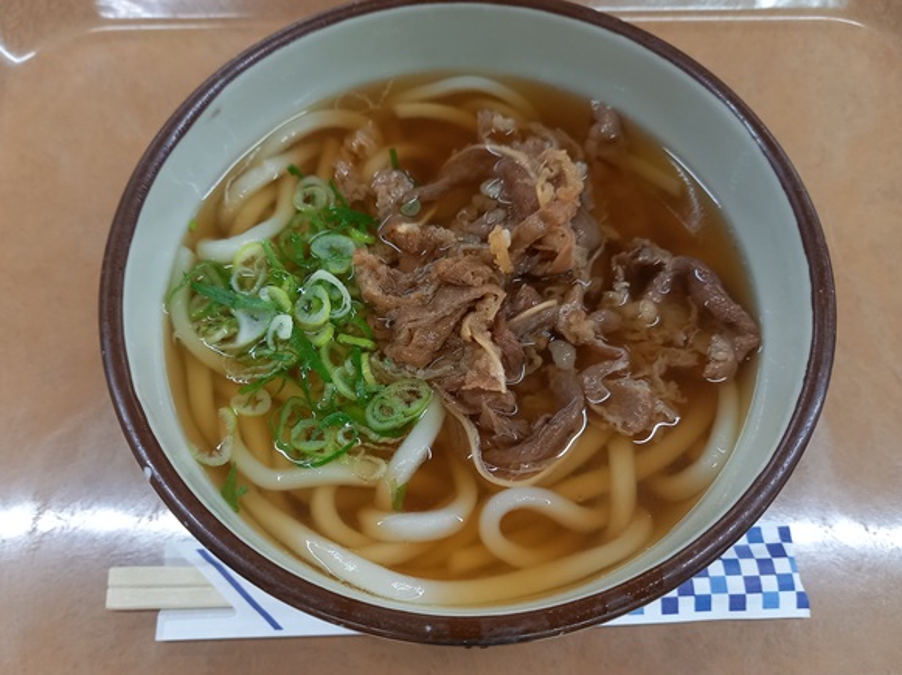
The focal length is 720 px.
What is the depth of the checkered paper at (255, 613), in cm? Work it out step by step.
Edge pixels: (160, 613), (810, 597)
Real size ≈ 18.9 cm
Apparent size = sqrt((810 - 160)^2 + (613 - 597)^2) = 650 px
Depth = focal length * real size / apparent size = 720 * 18.9 / 650 = 20.9 cm
